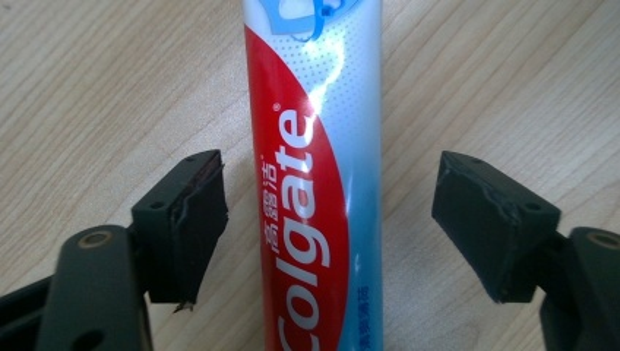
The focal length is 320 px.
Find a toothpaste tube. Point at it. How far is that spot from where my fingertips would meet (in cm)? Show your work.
Where the fingertips would meet: at (338, 193), depth ≈ 11.2 cm
Toothpaste tube: at (313, 40), depth ≈ 8.5 cm
Forward = object depth − fingertip depth = 8.5 − 11.2 = -2.7 cm
Right of the fingertips ≈ -0.9 cm
Down from the fingertips ≈ -4.3 cm
Total distance = √(forward² + right² + down²) = √((-2.7)² + (-0.9)² + (-4.3)²) = 5.2 cm
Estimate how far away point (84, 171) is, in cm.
11.5
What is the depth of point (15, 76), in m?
0.113
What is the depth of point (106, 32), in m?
0.113
